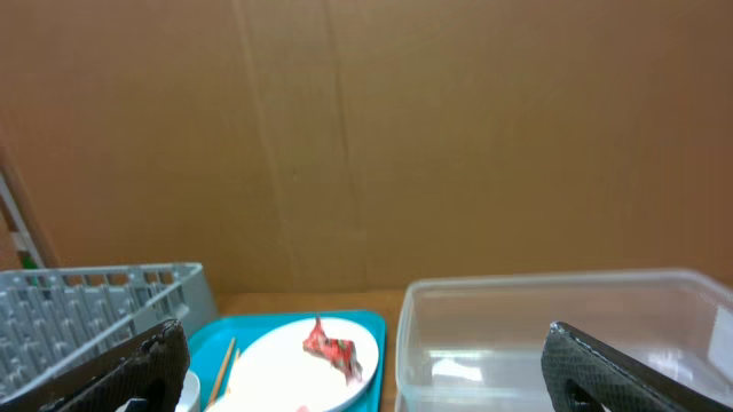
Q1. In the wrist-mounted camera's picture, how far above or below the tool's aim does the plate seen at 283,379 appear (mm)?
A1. Down: 325 millimeters

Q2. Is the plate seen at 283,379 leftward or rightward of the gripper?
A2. Left

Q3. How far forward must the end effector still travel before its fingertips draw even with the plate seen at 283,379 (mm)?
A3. Around 262 millimeters

